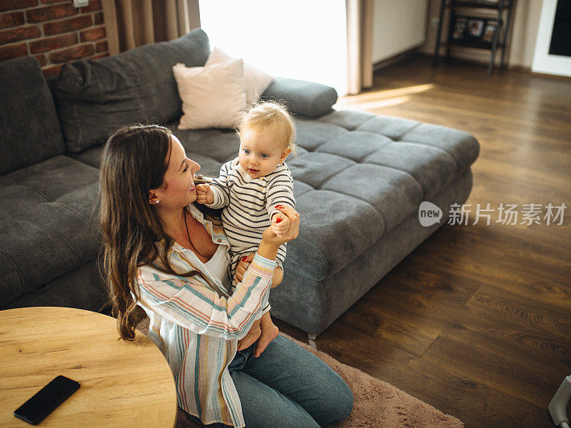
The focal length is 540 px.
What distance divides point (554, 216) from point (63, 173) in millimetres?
2450

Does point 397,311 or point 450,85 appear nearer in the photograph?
point 397,311

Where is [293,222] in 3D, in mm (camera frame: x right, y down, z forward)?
(18, 20, 1217)

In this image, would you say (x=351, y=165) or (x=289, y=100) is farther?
(x=289, y=100)

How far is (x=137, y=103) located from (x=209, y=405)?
179 centimetres

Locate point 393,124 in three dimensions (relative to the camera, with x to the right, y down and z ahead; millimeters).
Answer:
(576, -478, 2886)

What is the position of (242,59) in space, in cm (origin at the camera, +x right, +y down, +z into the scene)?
(-23, -82, 285)

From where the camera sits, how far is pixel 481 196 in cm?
306

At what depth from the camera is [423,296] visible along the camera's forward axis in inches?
91.0

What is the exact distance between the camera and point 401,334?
2101 millimetres

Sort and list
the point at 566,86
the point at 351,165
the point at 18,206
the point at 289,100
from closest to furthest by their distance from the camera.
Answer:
the point at 18,206
the point at 351,165
the point at 289,100
the point at 566,86

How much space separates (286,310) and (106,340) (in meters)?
0.90

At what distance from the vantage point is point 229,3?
12.0 ft

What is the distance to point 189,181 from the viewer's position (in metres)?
1.21

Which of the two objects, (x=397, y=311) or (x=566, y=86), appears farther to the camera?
(x=566, y=86)

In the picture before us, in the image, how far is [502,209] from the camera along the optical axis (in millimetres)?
2928

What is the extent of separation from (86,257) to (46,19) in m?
1.50

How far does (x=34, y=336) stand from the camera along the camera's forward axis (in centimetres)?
129

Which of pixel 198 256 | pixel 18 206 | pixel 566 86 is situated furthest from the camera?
pixel 566 86

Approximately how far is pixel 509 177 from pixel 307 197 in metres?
1.64

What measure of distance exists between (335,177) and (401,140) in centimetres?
56

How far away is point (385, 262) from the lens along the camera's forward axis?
228 cm

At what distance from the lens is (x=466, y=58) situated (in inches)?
220
